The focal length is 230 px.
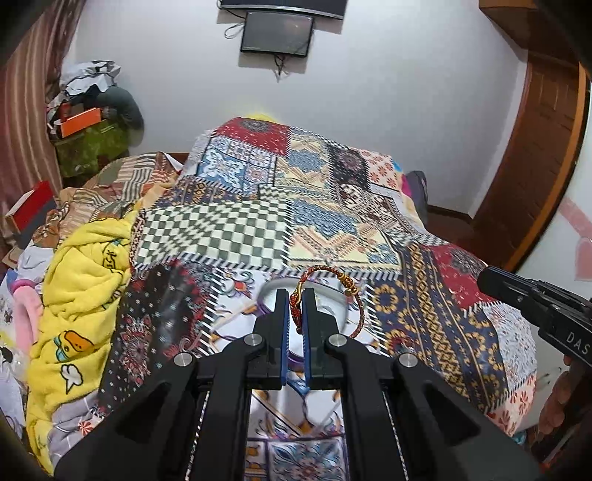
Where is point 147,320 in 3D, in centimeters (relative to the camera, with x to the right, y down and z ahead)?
(-20.3, 11.1, 24.4)

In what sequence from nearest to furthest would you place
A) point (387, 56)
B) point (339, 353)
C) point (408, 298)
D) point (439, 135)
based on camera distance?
1. point (339, 353)
2. point (408, 298)
3. point (387, 56)
4. point (439, 135)

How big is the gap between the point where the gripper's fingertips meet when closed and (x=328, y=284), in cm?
17.4

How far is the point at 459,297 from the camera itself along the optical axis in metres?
0.288

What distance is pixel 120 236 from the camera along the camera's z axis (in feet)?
1.178

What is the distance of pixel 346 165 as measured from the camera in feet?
2.380

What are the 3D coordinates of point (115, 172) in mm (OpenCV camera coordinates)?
(-821, -297, 755)

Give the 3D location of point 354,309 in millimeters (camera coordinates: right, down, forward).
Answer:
(75, 92, 279)

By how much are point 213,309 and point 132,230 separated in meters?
0.291

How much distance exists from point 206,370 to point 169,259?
0.826 ft

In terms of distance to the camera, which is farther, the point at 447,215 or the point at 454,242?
the point at 447,215

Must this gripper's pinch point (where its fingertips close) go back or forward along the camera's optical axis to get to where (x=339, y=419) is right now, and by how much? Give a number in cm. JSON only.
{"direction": "forward", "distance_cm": 2.7}

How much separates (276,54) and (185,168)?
104.6 cm

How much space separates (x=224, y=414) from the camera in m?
0.045

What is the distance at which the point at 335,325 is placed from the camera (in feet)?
0.289

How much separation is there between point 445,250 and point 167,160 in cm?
103.1

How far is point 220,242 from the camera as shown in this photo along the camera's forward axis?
0.971ft

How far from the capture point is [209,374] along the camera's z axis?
0.204 ft

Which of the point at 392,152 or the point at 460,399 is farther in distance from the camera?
the point at 392,152

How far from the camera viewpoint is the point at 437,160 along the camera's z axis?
4.960ft

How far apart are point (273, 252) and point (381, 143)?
147.9 centimetres

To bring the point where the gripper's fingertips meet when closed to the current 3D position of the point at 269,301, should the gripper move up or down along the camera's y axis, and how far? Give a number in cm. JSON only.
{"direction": "down", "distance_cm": 3.1}

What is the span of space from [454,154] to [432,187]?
1.181 ft

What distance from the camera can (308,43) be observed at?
0.947m

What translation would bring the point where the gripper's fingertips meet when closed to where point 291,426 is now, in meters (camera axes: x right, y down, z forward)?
(-0.005, 0.128, 0.016)

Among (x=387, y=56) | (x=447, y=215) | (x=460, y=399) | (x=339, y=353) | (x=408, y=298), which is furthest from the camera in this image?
(x=447, y=215)

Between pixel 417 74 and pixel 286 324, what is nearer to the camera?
pixel 286 324
